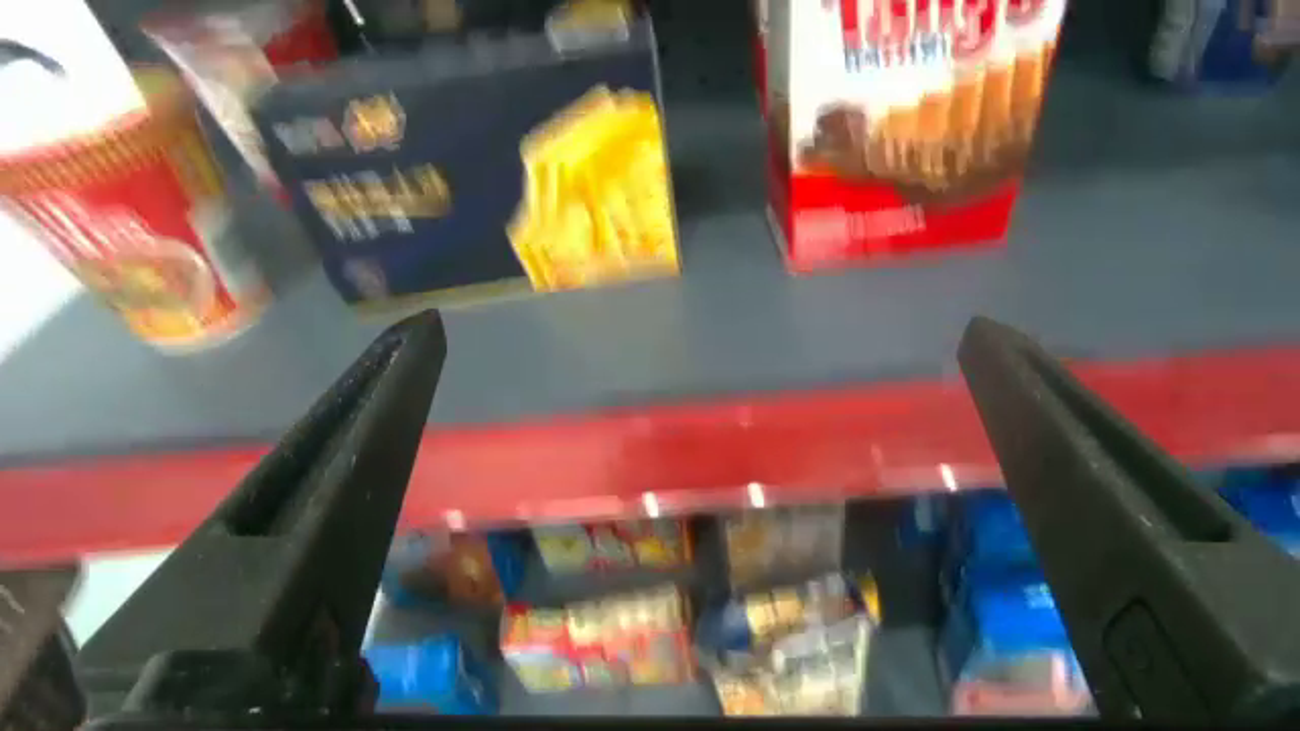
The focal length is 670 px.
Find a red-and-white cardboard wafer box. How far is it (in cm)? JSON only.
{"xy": [904, 78], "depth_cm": 24.9}
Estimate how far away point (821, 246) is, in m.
0.297
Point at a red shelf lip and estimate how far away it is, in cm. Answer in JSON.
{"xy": [882, 437], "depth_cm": 25.3}
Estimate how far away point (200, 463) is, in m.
0.261
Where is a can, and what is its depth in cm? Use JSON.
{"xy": [114, 191], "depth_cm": 26.4}
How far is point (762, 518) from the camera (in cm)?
52.4
